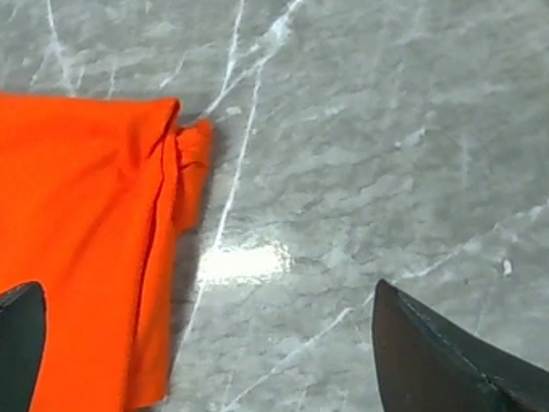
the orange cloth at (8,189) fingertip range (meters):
0.273
